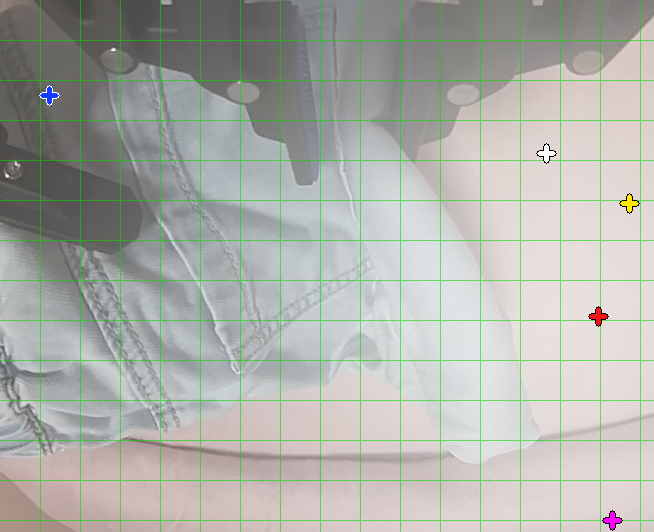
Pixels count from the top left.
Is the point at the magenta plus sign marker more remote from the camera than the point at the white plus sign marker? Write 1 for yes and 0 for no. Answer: 1
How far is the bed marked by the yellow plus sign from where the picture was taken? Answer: Around 0.184 metres.
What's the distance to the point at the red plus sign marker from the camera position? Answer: Around 0.237 metres.
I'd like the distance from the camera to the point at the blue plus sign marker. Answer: Around 0.114 metres.
